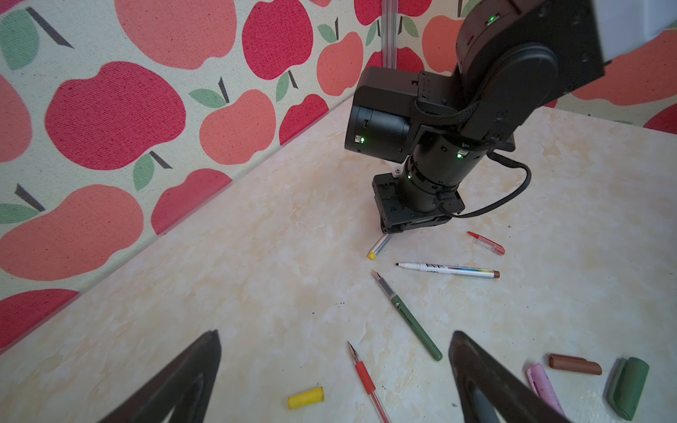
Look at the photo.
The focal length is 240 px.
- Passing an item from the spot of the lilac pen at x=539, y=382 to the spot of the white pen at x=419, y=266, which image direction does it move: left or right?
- left
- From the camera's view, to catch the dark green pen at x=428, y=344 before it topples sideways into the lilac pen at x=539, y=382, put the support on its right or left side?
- right
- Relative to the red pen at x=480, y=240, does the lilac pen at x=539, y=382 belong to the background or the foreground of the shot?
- the foreground
